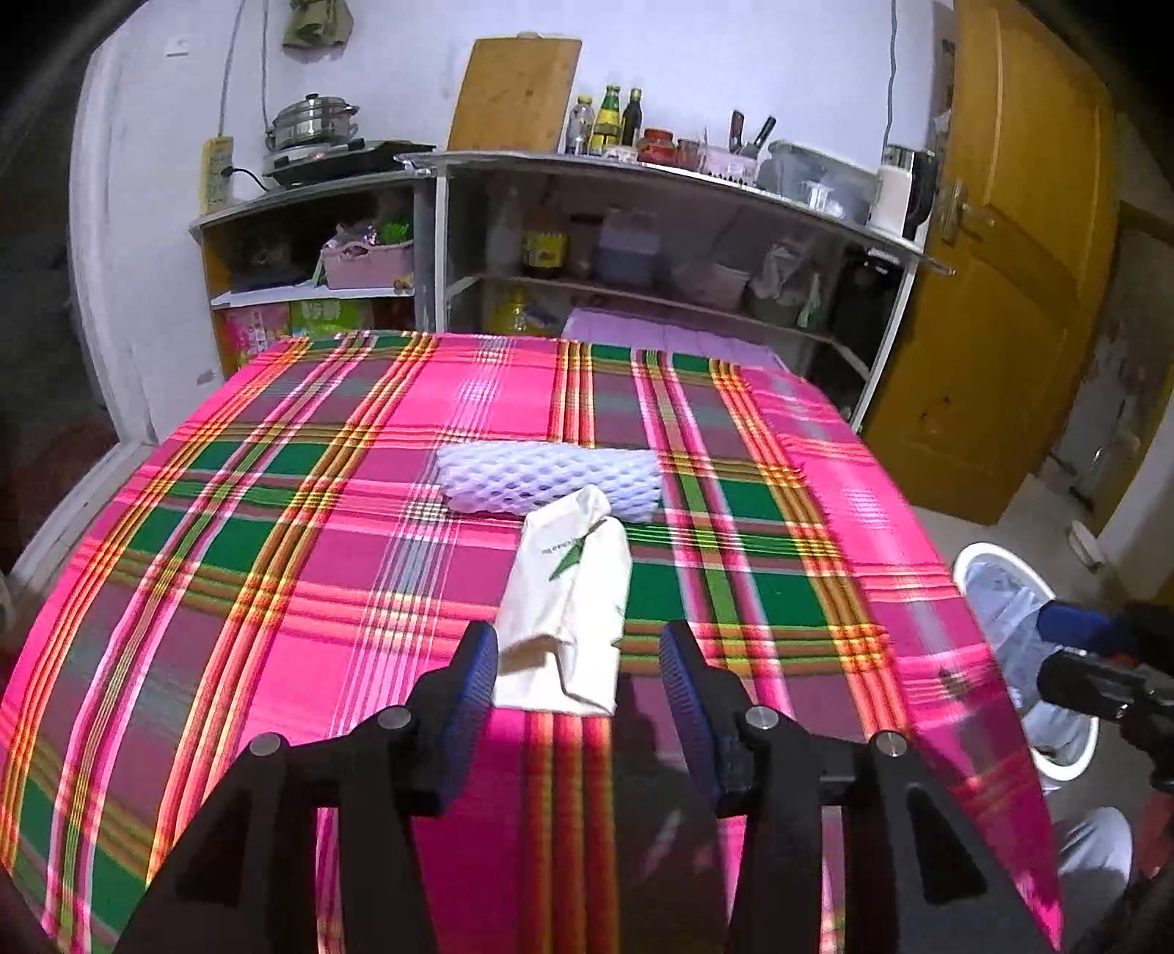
1. Which is closer: the flattened white paper bag at (x=566, y=610), the plaid table at (x=294, y=514)?
the flattened white paper bag
2. I'm curious how wide the flattened white paper bag at (x=566, y=610) is.
about 4.9 cm
